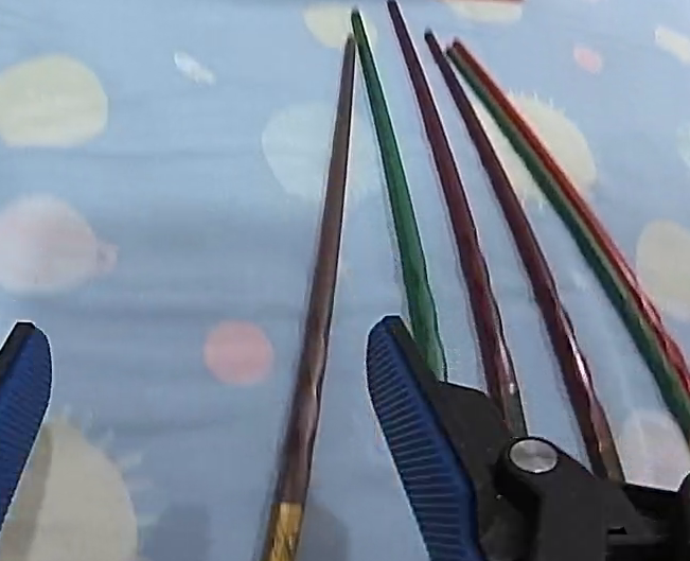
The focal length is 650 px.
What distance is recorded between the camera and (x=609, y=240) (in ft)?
0.814

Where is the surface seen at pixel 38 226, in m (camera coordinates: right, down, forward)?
(-0.094, -0.015, 0.185)

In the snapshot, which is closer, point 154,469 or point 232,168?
point 154,469

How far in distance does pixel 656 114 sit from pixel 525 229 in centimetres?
14.3

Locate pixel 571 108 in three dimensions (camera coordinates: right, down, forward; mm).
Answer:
(113, -77, 296)

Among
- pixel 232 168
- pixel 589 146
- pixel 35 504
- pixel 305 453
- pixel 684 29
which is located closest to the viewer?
pixel 35 504

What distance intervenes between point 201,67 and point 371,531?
181 millimetres

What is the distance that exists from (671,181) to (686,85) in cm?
9.8

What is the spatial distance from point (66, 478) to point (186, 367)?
0.150ft

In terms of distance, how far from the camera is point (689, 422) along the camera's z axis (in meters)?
0.212

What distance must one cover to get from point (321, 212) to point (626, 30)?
0.262 m

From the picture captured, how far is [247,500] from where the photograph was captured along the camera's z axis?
0.531ft

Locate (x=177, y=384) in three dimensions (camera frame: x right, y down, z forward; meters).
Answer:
(-0.044, 0.029, 0.173)

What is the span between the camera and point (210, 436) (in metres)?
0.168

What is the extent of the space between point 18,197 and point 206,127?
2.87 inches

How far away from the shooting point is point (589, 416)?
20.1 centimetres

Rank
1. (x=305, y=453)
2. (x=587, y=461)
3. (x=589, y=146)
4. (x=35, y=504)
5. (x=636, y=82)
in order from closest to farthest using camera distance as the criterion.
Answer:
1. (x=35, y=504)
2. (x=305, y=453)
3. (x=587, y=461)
4. (x=589, y=146)
5. (x=636, y=82)

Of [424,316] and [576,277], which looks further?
[576,277]

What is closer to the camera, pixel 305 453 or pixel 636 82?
pixel 305 453

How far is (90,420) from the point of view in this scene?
16.0 cm

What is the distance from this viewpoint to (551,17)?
13.36 inches

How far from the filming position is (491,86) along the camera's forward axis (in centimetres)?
28.1

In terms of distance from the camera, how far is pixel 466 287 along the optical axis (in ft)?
0.723
